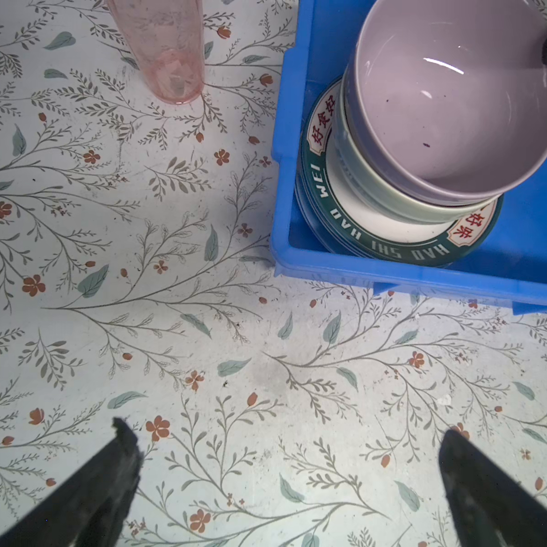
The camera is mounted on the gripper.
### Does the hand's line of travel pass the green bowl near (358, 184) at a distance of 4 centimetres or less?
No

### Would the green bowl near (358, 184) remain out ahead of the end effector after it moves 15 centimetres forward?
Yes

